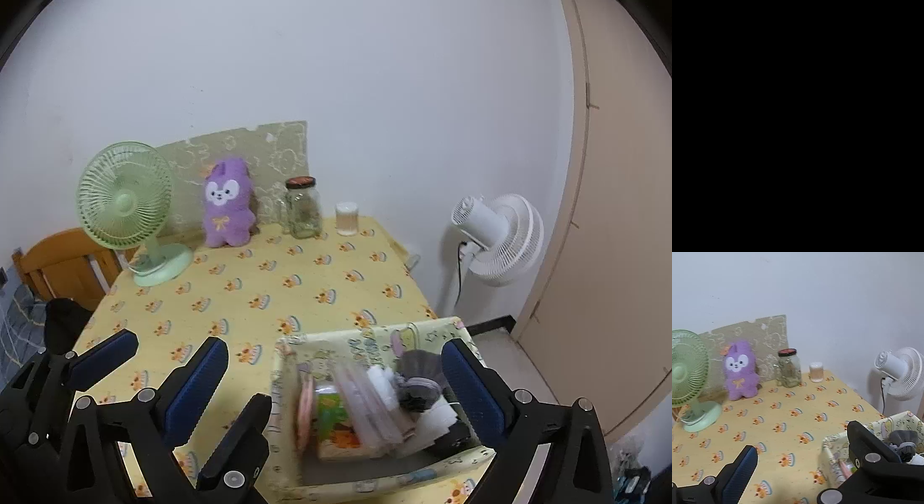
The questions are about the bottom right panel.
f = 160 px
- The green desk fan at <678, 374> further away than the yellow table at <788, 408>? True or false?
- False
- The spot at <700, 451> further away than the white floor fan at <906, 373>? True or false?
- False
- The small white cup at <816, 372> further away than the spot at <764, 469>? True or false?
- True
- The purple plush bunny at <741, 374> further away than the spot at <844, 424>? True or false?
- True
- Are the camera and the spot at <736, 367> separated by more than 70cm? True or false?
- False
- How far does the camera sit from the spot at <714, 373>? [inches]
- About 25.1in
